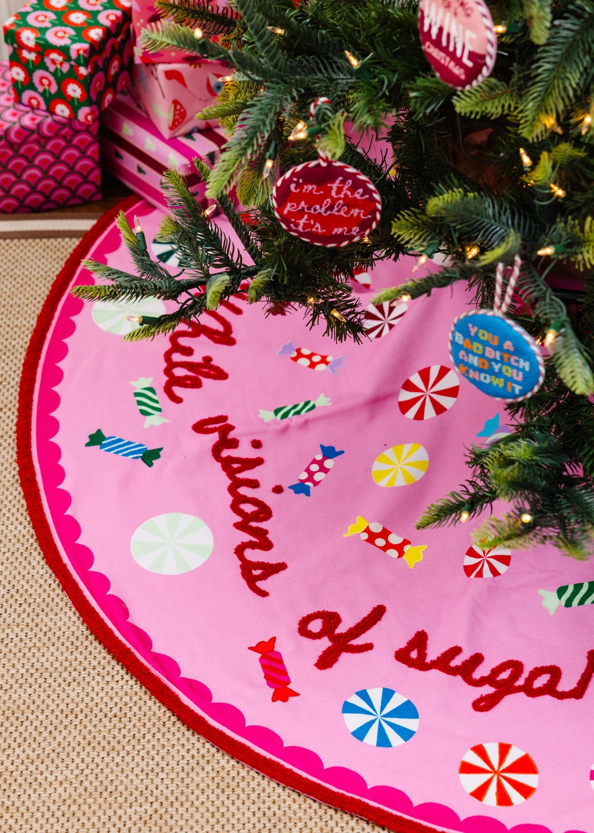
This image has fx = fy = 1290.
How far is the blue oval ornament at (x=496, y=355) from me, looking through this camera? [feet] Number only.
4.4
Range to the red embroidered ornament at (x=326, y=203)? [feet] Number only.
4.6
Depth reading at the wrapped gift box at (x=151, y=151)? [feet] Number only.
7.5
What depth does the camera see point (x=210, y=402) at? [feet] Number only.
6.6
what is distance of point (x=159, y=581) to the camera
[feet] Number only.
5.8
depth from camera for point (x=323, y=214)
[feet] Number only.
4.6
So how far away from us is point (x=459, y=573) in this picture? [feet] Number only.
5.8
what is distance between the red embroidered ornament at (x=326, y=203) and the wrapped gift box at (x=151, y=151)
[feet] Number only.
3.2
